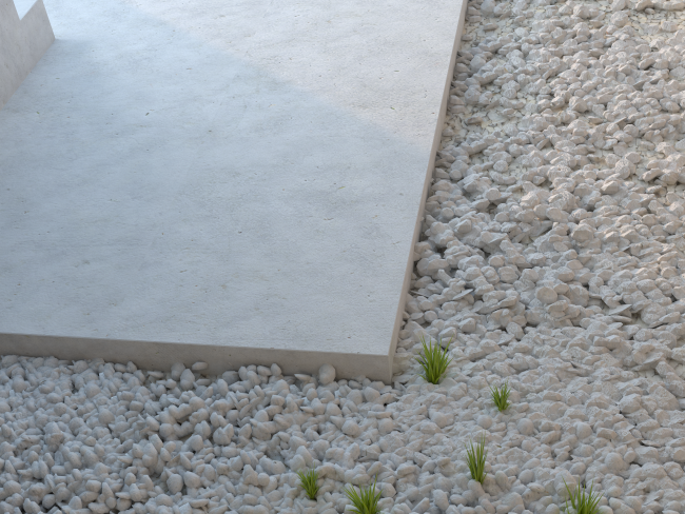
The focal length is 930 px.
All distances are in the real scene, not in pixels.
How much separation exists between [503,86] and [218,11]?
4.11 feet

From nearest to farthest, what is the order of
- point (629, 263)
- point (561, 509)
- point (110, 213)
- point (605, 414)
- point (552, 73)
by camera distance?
point (561, 509), point (605, 414), point (629, 263), point (110, 213), point (552, 73)

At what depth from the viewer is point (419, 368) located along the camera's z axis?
2.39 metres

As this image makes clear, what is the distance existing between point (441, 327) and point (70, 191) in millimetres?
1345

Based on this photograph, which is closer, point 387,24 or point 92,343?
point 92,343

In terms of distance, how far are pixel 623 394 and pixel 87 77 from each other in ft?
7.83

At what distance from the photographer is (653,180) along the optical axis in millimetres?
2955

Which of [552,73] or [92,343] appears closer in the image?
[92,343]

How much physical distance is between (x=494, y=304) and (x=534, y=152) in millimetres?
749

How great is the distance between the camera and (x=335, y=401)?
231 cm

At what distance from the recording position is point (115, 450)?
89.3 inches

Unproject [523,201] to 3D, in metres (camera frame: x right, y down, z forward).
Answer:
(0.54, -0.16, 2.89)

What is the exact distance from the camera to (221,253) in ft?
8.92

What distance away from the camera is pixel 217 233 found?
110 inches

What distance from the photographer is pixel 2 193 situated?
3095 mm

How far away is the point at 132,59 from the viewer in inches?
147

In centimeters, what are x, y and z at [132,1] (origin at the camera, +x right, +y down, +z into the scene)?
(-91, -109, 414)

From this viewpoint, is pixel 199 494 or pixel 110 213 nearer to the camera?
pixel 199 494

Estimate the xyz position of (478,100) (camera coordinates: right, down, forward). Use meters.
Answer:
(0.47, -0.53, 3.38)

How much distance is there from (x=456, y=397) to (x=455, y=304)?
346mm

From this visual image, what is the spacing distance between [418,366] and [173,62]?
1.83 meters

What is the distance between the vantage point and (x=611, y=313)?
2.51 meters

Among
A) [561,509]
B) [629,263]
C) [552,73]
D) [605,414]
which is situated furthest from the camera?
[552,73]
